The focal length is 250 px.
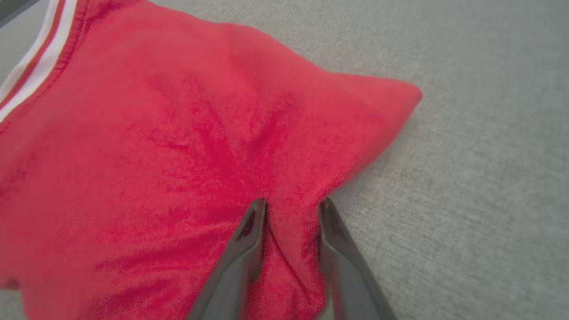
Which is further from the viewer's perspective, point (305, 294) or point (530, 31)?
point (530, 31)

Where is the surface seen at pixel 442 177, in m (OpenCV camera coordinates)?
(0.061, 0.007, 0.096)

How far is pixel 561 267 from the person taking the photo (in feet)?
0.23

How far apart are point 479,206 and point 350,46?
0.11 metres

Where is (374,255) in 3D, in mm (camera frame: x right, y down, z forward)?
(32, 34, 87)

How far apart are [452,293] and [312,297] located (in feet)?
0.15

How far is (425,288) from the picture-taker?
7.8cm

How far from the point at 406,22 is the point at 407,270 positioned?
0.14 metres

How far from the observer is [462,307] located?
73 millimetres

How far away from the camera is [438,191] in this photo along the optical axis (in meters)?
0.09

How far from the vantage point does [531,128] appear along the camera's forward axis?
0.10 meters

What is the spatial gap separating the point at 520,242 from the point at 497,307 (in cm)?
2.3

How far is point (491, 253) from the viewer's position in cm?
7.9

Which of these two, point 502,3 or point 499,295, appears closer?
point 499,295

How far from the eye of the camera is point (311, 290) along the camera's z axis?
0.08 m

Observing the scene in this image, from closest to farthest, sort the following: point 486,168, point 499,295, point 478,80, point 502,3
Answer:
point 499,295 < point 486,168 < point 478,80 < point 502,3

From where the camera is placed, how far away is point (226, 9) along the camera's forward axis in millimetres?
210

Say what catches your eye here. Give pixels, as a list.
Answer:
- garment [141, 157]
